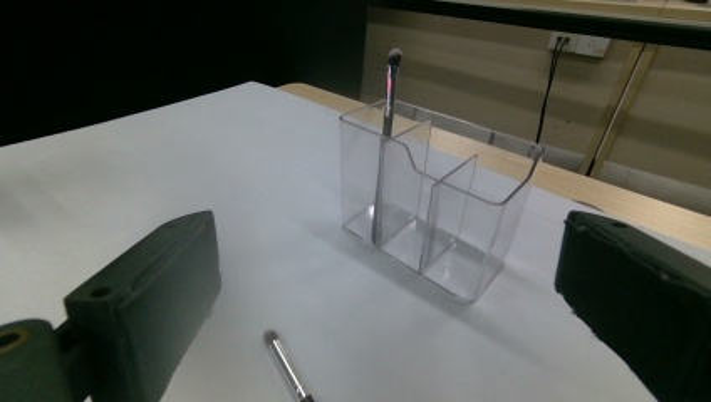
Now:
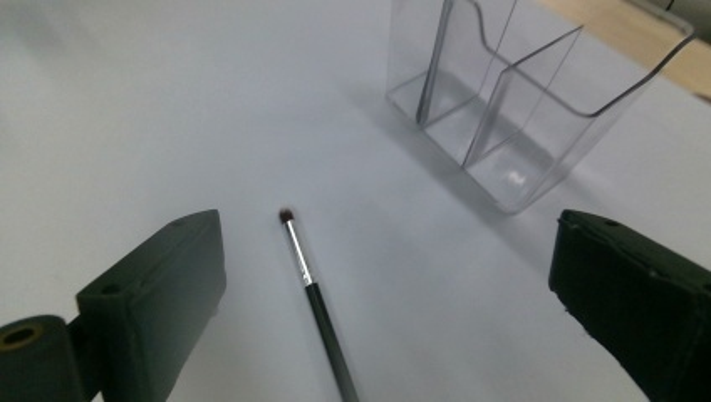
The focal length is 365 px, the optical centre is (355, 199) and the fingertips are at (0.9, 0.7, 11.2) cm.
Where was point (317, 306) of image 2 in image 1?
out of view
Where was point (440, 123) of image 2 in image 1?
[392, 241]
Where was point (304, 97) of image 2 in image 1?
[271, 236]
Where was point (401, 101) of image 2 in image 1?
[356, 229]
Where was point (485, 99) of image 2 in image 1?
[423, 217]
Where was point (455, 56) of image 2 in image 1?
[393, 189]
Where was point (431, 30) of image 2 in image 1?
[373, 170]
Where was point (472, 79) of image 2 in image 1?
[409, 205]
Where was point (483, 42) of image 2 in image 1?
[414, 167]
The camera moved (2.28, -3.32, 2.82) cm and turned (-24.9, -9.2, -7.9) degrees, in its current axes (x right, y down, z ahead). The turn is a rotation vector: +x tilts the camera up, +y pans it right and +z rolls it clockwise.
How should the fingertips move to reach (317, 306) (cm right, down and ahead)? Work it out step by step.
Match in image 1: out of view, so can't triangulate
Depth ≈ 18.7 cm
Right of the camera = (x - centre x) × depth / focal length = (317 - 355) × 18.7 / 365 = -1.9 cm
Down from the camera = (y - centre y) × depth / focal length = (306 - 199) × 18.7 / 365 = 5.5 cm
From the fingertips = (right, down, depth) - fingertips = (-1.9, 5.5, 18.7) - (0.9, 0.7, 11.2) = (-2.8, 4.8, 7.5) cm
Between the fingers? no
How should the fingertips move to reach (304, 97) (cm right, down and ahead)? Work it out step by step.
Match in image 1: (271, 236)
Lens distortion: small
Without the rotation = (271, 236) rotated by (24.9, 9.2, 7.9) degrees = (336, 65)
Parallax in x = 336 - 304 = 32 px
Pixels from centre = 336 - 355 = -19 px
Depth = (focal length × move right - pixels from centre × move ahead) / parallax = (365 × 2.28 - (-19) × 2.82) / 32 = (832.2 - (-53.58)) / 32 = 885.78 / 32 = 27.7 cm
Right of the camera = (x - centre x) × depth / focal length = (304 - 355) × 27.7 / 365 = -3.9 cm
Down from the camera = (y - centre y) × depth / focal length = (97 - 199) × 27.7 / 365 = -7.7 cm
From the fingertips = (right, down, depth) - fingertips = (-3.9, -7.7, 27.7) - (0.9, 0.7, 11.2) = (-4.8, -8.4, 16.5) cm
Between the fingers? no
